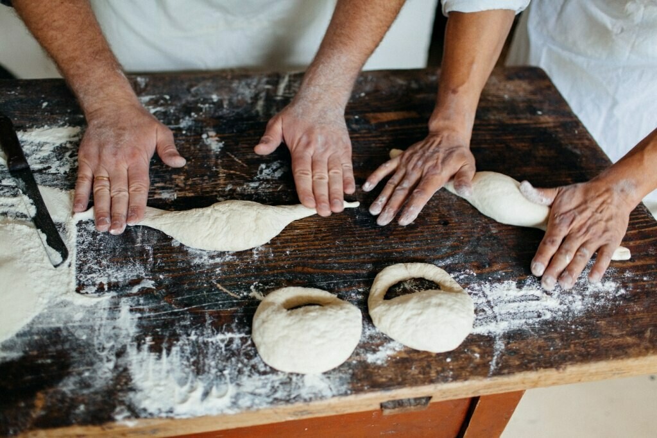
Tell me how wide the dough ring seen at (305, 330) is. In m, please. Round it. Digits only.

0.13

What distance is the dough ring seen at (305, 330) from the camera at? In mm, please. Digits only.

743

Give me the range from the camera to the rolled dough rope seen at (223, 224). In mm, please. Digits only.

832

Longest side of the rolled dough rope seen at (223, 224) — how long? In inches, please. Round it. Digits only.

15

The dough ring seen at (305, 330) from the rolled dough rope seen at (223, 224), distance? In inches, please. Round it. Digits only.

8

